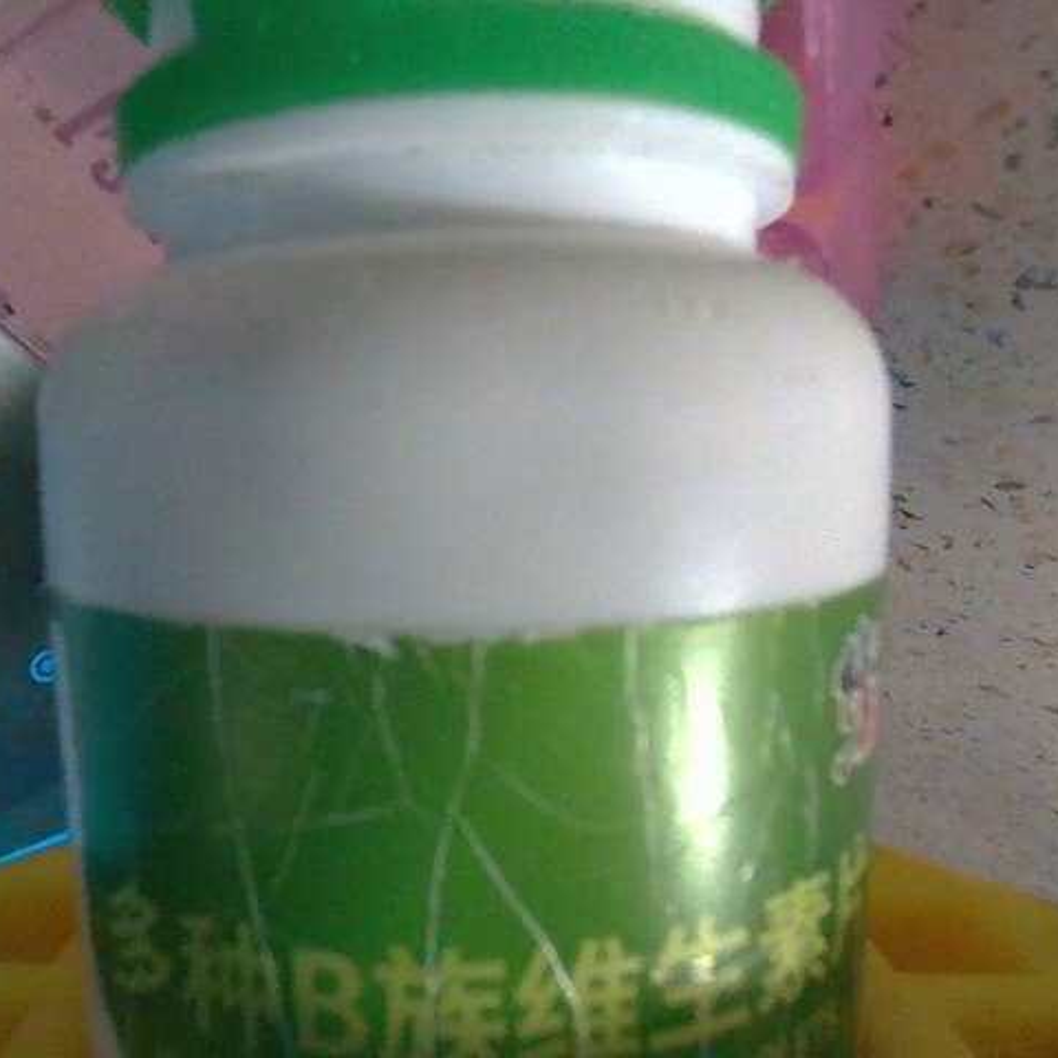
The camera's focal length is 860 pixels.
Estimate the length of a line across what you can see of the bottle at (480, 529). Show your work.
Physical size ~ 5.2 cm
Edges: (45, 529), (887, 529)
Apparent size = 887 - 45 = 842 px
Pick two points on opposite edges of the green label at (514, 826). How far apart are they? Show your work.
Physical size ~ 4.9 cm
Edges: (77, 835), (866, 820)
Apparent size = sqrt((866 - 77)**2 + (835 - 820)**2) = 789 px
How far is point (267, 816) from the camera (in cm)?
4.4
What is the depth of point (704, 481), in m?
0.044
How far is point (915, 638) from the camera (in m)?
0.161
